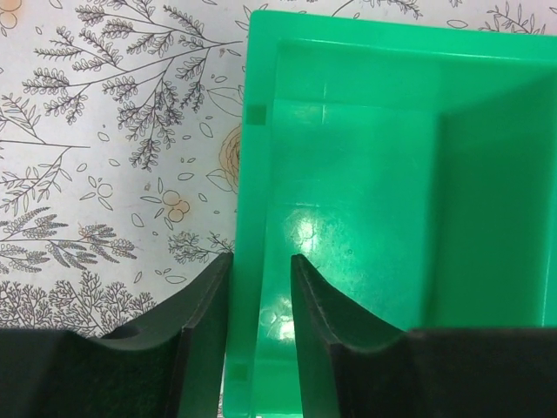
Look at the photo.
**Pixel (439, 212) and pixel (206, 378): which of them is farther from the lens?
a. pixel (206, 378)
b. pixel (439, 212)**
b

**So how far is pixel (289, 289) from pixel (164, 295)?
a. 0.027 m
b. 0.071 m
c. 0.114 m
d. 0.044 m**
b

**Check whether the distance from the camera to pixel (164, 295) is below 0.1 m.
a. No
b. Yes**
a

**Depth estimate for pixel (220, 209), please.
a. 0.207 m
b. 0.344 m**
a

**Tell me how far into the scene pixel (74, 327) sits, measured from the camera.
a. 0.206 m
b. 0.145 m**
a

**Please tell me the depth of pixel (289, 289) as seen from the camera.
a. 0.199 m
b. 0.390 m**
a

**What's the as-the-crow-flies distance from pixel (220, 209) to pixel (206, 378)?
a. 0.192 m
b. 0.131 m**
b

